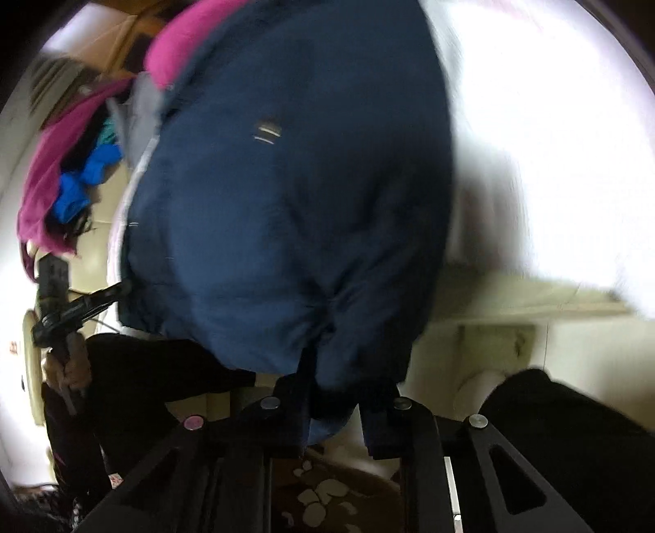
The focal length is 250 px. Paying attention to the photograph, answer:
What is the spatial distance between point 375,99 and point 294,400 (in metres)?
0.115

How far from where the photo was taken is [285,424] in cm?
6.7

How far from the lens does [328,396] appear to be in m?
0.089

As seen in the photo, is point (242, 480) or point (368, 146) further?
point (368, 146)

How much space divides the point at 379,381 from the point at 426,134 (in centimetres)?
9.3

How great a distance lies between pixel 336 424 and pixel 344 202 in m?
0.088

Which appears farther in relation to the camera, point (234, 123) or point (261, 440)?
point (234, 123)

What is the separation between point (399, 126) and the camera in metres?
0.076

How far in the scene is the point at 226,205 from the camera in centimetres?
11.4

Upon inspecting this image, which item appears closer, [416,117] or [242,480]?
[242,480]

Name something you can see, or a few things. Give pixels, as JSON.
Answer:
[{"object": "jacket", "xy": [294, 197]}, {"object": "patterned brown rug", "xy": [327, 499]}]

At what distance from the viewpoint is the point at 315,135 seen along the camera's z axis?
0.289ft

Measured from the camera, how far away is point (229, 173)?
11.4 cm

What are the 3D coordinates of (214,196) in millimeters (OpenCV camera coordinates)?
(-64, -50, 119)

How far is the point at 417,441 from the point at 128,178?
947mm

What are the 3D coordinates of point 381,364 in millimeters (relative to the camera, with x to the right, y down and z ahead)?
(18, 27, 87)

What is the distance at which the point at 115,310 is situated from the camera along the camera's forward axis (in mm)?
235

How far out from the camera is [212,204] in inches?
4.71
